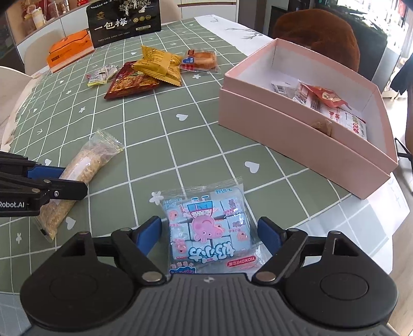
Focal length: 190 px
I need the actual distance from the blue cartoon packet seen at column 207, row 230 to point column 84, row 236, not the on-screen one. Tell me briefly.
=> approx 0.077 meters
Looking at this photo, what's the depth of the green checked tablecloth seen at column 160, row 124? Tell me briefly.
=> The depth is 0.229 meters.
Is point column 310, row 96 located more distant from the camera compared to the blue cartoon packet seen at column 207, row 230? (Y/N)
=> Y.
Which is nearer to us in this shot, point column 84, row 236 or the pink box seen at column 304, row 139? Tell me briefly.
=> Point column 84, row 236 sits closer.
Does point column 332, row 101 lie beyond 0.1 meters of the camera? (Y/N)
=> Y.
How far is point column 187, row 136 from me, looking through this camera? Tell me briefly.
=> 0.217 meters, roughly.
